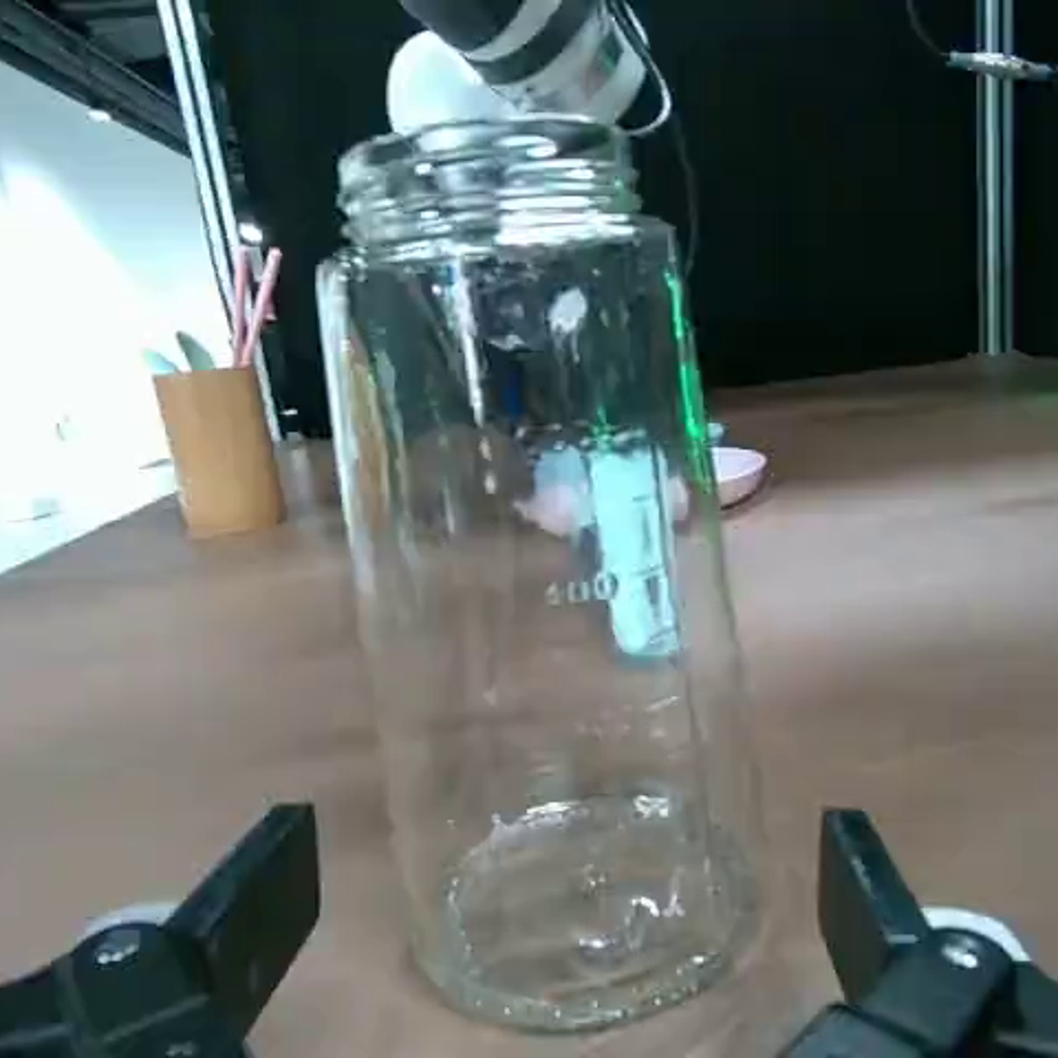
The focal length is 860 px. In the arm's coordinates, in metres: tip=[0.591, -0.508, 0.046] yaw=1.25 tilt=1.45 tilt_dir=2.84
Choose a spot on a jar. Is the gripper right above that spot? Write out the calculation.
Jar: at (538, 576)
Where the gripper would land: (609, 1029)
Gap right in the image: about 0.000 m
Gap up in the image: about 0.009 m
Image right, in the arm's axes = (cos(yaw), sin(yaw)) = (cos(1.25), sin(1.25)) = (0.315, 0.949)
Image up, in the arm's axes = (-sin(yaw), cos(yaw)) = (-0.949, 0.315)
Move = gap right * image right + gap up * image up = 0.000 * (0.315, 0.949) + 0.009 * (-0.949, 0.315) = (-0.009, 0.003) m
Goal = tip + move = (0.591, -0.508) + (-0.009, 0.003) = (0.582, -0.505) m
Length of the move = sqrt((-0.009)^2 + 0.003^2) = 0.009 m
Lined up (within 0.02 m)? 0.009 < 0.02, so yes
